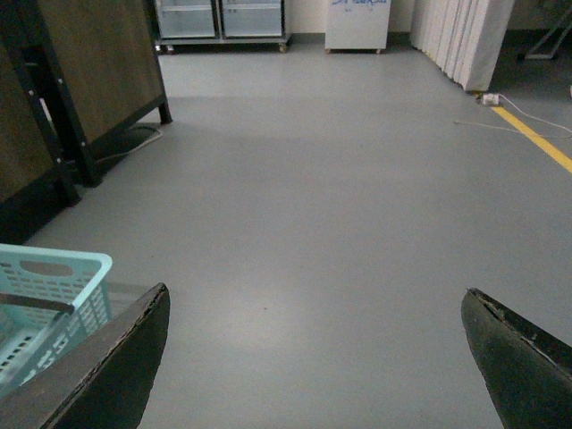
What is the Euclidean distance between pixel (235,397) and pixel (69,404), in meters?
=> 0.63 m
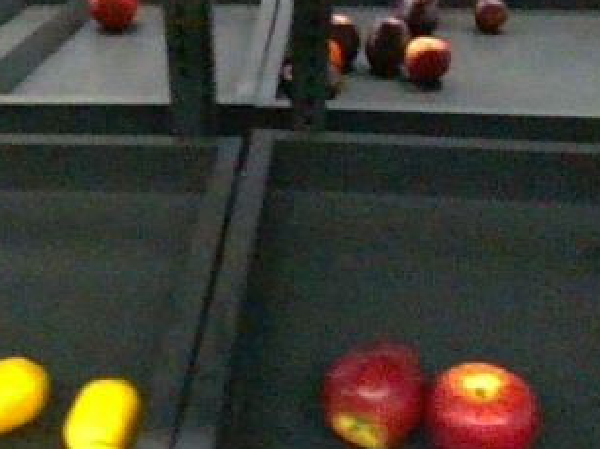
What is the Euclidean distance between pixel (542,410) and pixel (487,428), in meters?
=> 0.13 m
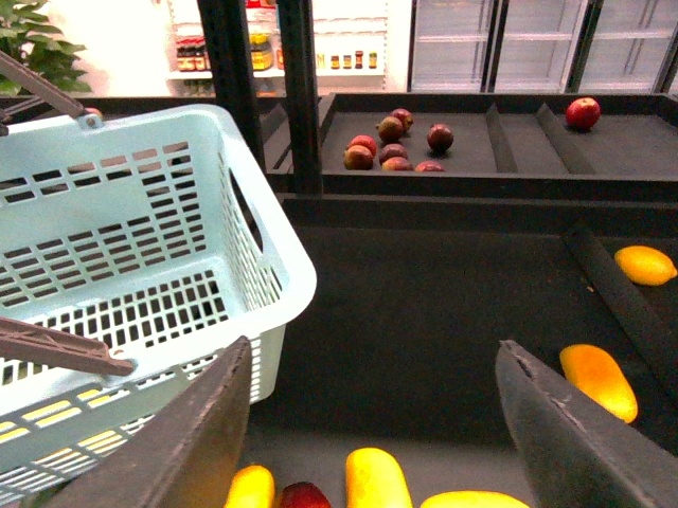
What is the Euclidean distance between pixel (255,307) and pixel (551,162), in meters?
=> 1.01 m
